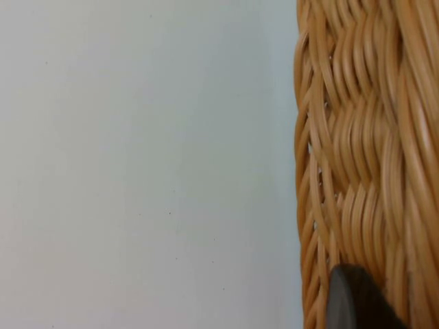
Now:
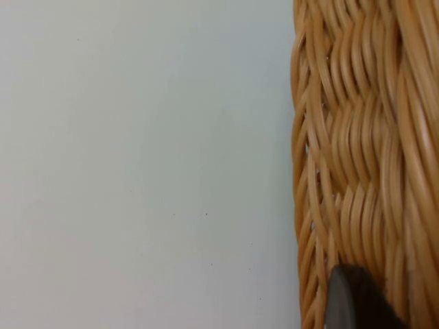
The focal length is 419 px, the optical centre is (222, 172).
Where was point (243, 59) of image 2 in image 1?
[203, 77]
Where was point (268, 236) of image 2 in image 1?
[232, 234]
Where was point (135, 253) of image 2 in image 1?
[107, 252]
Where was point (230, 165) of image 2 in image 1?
[194, 171]
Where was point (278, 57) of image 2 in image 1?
[236, 73]
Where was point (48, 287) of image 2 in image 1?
[29, 283]
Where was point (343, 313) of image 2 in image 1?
on the gripper
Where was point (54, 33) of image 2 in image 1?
[29, 61]
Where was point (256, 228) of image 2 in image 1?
[221, 227]
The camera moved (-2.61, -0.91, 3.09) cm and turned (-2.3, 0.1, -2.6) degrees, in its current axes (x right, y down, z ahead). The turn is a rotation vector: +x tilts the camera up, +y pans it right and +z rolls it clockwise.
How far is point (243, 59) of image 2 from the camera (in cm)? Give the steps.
In image 1: (203, 77)
Lens distortion: small
With the camera's turn undone = (203, 77) rotated by (2.3, -0.1, 2.6) degrees = (207, 58)
Parallax in x = 207 - 243 = -36 px
Pixels from centre = 207 - 222 = -15 px
Depth = (focal length × move right - pixels from centre × move ahead) / parallax = (419 × (-2.61) - (-15) × 3.09) / (-36) = (-1093.59 - (-46.35)) / (-36) = -1047.24 / (-36) = 29.1 cm
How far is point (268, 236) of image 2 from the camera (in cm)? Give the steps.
In image 1: (232, 234)
Lens distortion: small
With the camera's turn undone = (232, 234) rotated by (2.3, -0.1, 2.6) degrees = (229, 217)
Parallax in x = 229 - 268 = -39 px
Pixels from centre = 229 - 222 = 7 px
Depth = (focal length × move right - pixels from centre × move ahead) / parallax = (419 × (-2.61) - 7 × 3.09) / (-39) = (-1093.59 - 21.63) / (-39) = -1115.22 / (-39) = 28.6 cm
